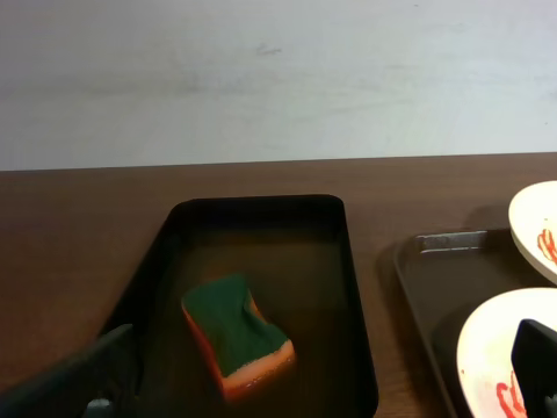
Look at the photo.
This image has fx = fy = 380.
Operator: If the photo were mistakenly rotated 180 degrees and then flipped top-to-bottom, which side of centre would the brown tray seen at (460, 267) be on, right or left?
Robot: Left
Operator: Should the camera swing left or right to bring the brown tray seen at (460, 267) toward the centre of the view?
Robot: Right
